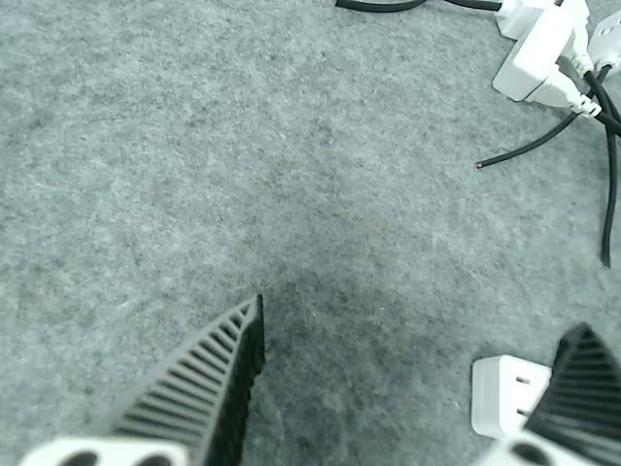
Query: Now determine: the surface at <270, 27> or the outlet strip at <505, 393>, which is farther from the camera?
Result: The surface at <270, 27>, by depth.
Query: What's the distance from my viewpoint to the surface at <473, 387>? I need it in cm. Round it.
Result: 18 centimeters.
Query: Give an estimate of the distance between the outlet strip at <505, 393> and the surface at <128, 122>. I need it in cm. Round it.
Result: ~19 centimeters
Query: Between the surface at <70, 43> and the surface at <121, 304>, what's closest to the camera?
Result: That's the surface at <121, 304>.
